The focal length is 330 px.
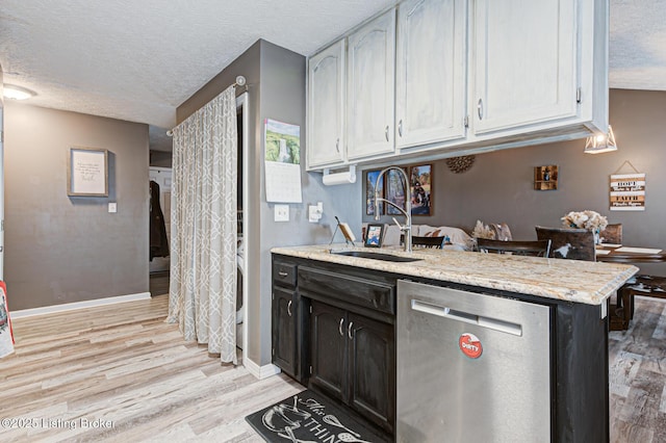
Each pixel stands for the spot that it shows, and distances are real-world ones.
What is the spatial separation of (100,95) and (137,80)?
711 mm

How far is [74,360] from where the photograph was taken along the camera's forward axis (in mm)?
2590

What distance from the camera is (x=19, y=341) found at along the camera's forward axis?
117 inches

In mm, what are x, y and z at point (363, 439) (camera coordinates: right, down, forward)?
(156, 1111, 1660)

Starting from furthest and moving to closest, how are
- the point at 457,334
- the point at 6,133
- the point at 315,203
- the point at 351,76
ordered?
the point at 6,133, the point at 315,203, the point at 351,76, the point at 457,334

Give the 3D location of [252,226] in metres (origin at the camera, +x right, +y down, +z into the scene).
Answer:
(-0.60, 0.03, 2.43)

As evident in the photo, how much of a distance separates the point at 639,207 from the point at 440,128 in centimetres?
448

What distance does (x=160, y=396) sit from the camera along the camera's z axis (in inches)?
81.1

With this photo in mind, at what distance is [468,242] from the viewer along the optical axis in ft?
15.4

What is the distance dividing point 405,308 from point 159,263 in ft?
19.9

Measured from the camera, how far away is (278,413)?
1.87 metres

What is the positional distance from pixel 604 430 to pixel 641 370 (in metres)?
1.75

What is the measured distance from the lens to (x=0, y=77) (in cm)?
223

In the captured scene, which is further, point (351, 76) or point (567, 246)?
point (567, 246)

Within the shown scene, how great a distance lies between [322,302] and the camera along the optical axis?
197cm

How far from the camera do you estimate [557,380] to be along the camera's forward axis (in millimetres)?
1020

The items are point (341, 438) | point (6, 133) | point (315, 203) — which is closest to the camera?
point (341, 438)

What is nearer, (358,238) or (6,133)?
(358,238)

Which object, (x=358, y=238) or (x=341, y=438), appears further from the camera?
(x=358, y=238)

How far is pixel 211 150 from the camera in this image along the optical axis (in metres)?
2.77

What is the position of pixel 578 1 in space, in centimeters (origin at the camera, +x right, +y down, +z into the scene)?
(94, -85, 125)

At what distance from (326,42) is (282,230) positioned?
141 cm

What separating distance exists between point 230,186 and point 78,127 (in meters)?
2.92
